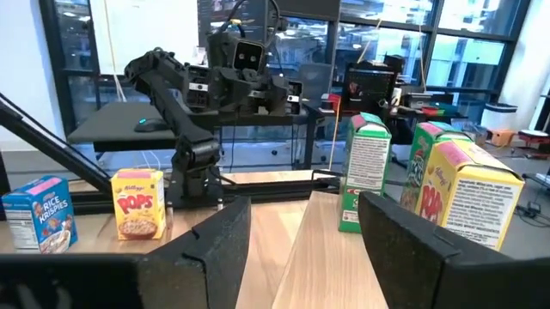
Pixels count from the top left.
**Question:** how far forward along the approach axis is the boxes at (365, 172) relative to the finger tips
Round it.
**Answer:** 17 cm

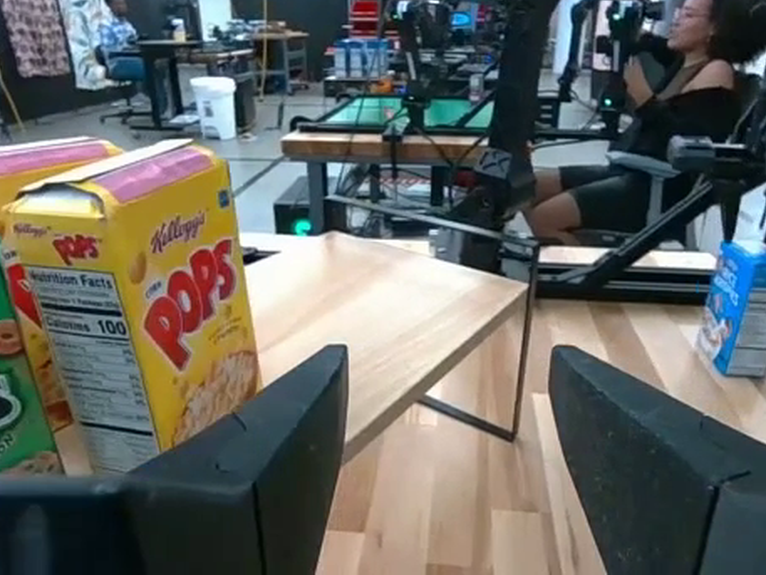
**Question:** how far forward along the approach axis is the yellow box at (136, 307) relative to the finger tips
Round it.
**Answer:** 7 cm

